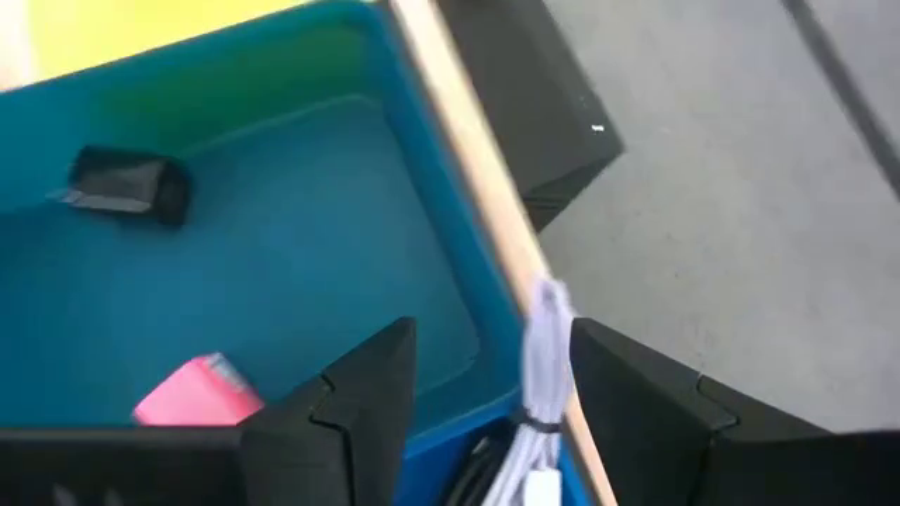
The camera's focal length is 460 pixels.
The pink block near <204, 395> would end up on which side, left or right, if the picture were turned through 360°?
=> left
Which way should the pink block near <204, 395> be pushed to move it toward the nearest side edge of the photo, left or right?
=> left
